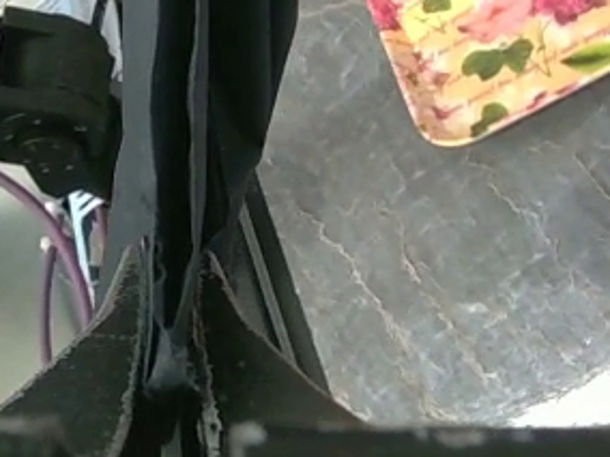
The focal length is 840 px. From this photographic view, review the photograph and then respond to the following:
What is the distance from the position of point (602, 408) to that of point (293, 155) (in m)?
0.217

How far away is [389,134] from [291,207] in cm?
7.0

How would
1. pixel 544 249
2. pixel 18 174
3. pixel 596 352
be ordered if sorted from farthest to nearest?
pixel 18 174 > pixel 544 249 > pixel 596 352

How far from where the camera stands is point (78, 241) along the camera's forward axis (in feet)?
1.898

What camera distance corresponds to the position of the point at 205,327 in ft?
0.348

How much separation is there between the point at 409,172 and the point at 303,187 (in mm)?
66

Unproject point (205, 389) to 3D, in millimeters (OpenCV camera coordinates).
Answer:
(-10, 16, 87)

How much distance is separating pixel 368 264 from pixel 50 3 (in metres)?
0.419

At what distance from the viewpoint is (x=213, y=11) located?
0.119 meters

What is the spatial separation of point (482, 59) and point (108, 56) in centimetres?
20.7

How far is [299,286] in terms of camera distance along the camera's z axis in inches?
18.41

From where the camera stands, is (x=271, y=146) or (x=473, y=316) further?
(x=271, y=146)

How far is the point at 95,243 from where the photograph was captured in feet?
1.860

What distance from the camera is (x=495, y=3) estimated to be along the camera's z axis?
0.449 meters

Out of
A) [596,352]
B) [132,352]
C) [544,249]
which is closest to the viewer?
[132,352]

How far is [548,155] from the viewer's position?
412 mm

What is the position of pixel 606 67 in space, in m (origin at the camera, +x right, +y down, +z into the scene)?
(0.136, -0.074, 0.396)

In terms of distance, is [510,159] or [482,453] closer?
[482,453]

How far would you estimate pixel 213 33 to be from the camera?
0.397ft

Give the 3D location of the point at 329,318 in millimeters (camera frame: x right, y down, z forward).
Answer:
(12, 46, 449)

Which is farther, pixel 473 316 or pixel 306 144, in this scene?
pixel 306 144

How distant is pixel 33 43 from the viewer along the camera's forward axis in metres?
0.440

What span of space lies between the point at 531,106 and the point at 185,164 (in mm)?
313
